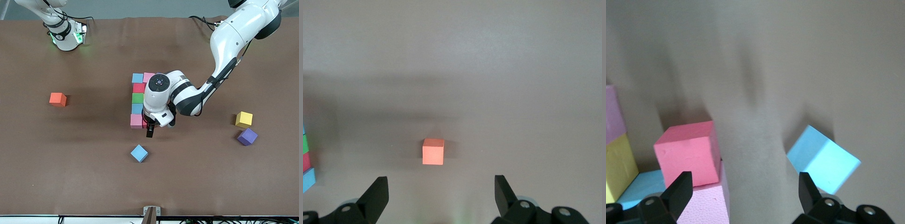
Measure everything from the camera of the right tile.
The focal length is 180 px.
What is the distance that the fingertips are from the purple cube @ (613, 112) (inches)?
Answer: 7.1in
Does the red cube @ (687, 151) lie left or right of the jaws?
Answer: left
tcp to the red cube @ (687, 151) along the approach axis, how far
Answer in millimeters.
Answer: 34mm
